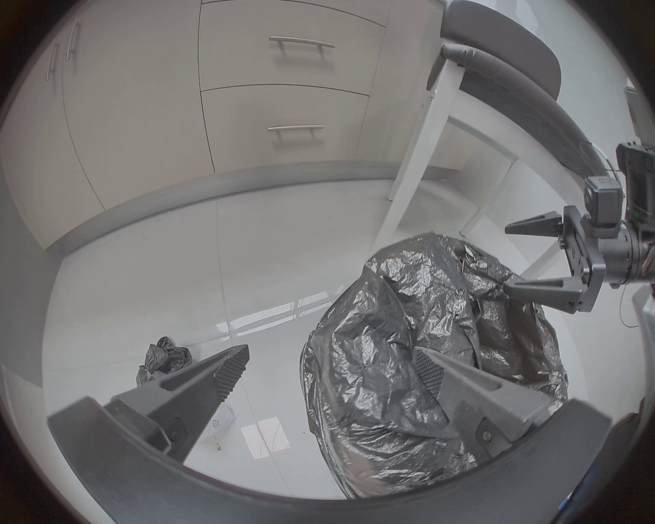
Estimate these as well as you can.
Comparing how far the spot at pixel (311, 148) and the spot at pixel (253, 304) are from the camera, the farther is the spot at pixel (311, 148).
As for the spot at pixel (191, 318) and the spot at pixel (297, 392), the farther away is the spot at pixel (191, 318).
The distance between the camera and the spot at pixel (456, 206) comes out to 76.0 centimetres.
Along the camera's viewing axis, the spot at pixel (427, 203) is 70.4 centimetres out.
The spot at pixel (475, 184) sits 79.4 centimetres from the camera.
